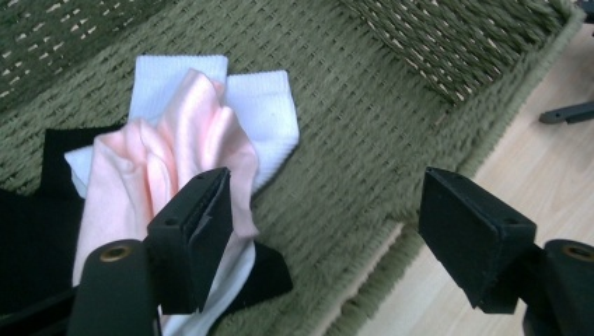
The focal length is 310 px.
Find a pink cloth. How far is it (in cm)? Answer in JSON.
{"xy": [181, 140], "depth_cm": 16.8}
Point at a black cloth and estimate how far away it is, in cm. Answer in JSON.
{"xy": [28, 231], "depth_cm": 18.2}
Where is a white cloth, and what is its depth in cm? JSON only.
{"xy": [262, 105], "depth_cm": 24.0}
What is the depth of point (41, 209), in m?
0.183
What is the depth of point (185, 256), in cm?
6.8
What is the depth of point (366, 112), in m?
0.262
